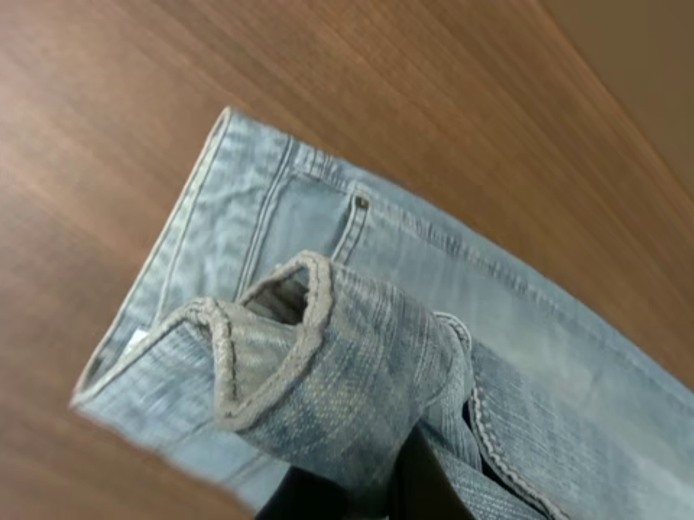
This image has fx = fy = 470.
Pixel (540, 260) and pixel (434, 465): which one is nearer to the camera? Pixel (434, 465)
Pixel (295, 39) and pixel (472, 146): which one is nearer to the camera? Pixel (295, 39)
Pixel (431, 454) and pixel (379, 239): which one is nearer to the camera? Pixel (431, 454)
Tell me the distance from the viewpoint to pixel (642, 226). 0.418 m
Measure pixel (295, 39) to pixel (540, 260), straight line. 0.241 m
